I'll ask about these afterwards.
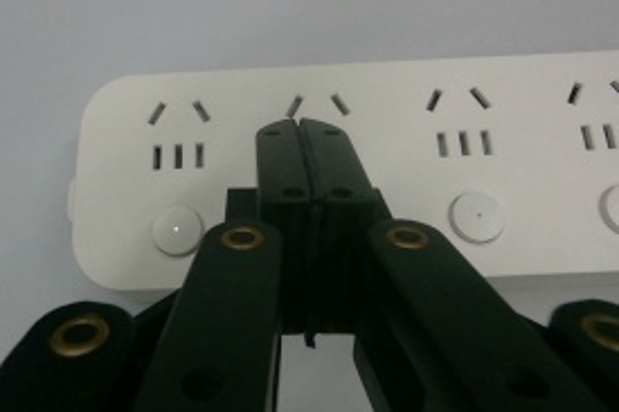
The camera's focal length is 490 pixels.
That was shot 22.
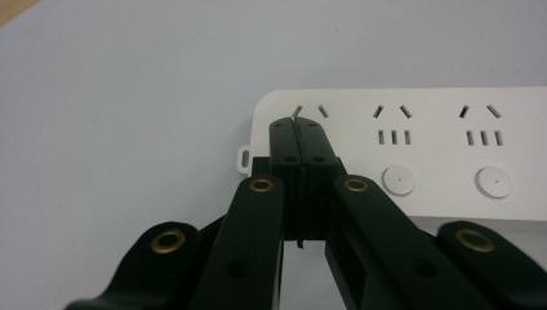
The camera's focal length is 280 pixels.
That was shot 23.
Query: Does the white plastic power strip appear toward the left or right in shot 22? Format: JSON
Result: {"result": "right"}
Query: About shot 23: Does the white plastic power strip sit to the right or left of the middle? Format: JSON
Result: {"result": "right"}
